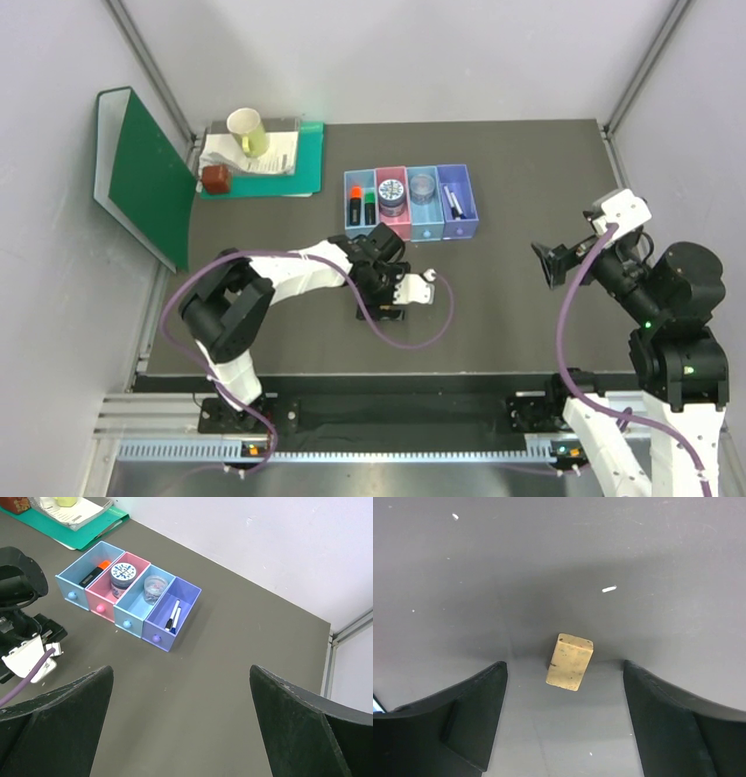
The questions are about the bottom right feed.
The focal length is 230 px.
**Question:** From where this photo was taken, how far away is the tiny tan block at <570, 662>? Reply in plain English.
**Answer:** 13.9cm or so.

**Question:** What distance separates the tiny tan block at <570, 662> from point <576, 578>? Reply in plain English.
**Answer:** Estimated: 5.0cm.

**Question:** Which is at a greater distance from the camera, point <554, 694> or point <576, 578>? Reply in plain English.
**Answer:** point <554, 694>

**Question:** What's the distance to point <566, 555> from the camera position? Reply in plain English.
**Answer:** Its depth is about 12.2cm.

